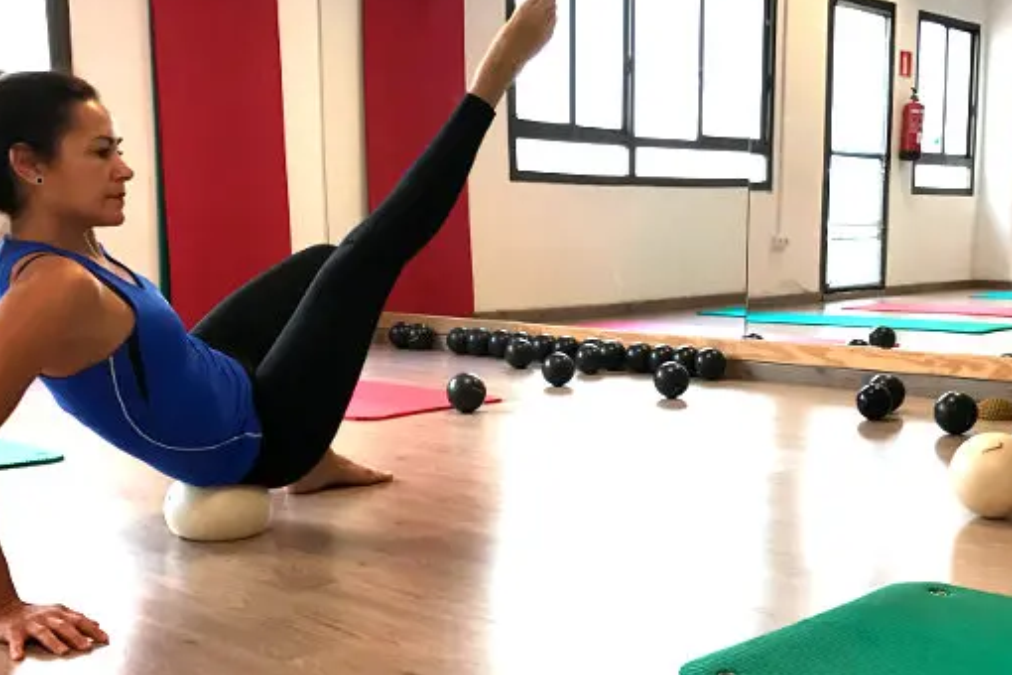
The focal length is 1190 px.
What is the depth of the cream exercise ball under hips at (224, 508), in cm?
217.0
